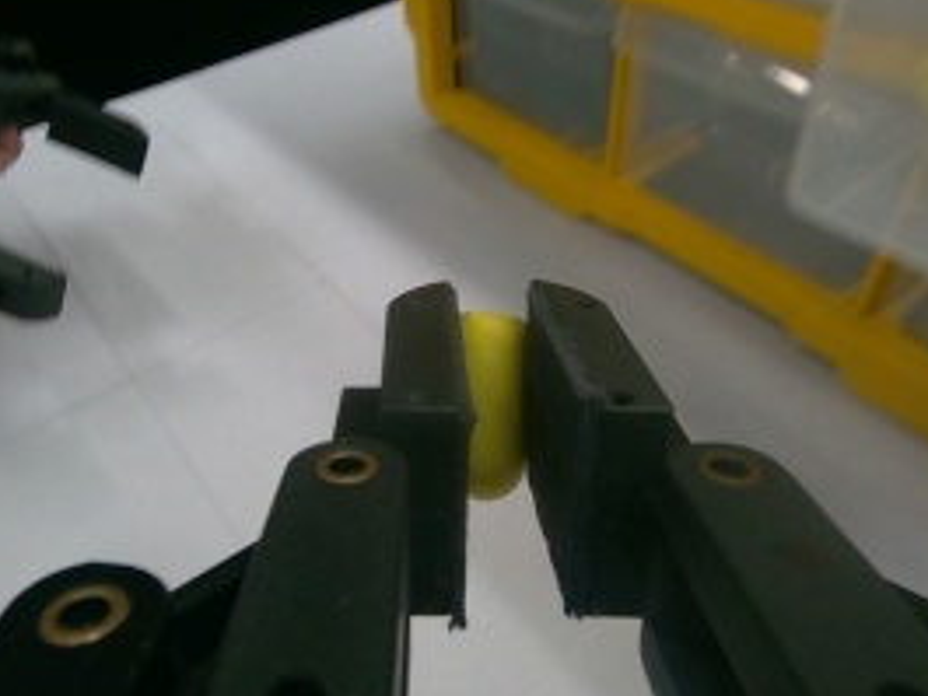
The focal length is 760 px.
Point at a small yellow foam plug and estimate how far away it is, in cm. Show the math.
Pixel: (492, 330)
Endpoints: (493, 316), (493, 498)
Apparent size = 498 - 316 = 182 px
Real size ≈ 2.3 cm
Depth = focal length × real size / apparent size = 760 × 2.3 / 182 = 9.6 cm
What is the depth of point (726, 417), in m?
0.273
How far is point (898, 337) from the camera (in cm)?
26.0
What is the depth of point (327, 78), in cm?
49.3
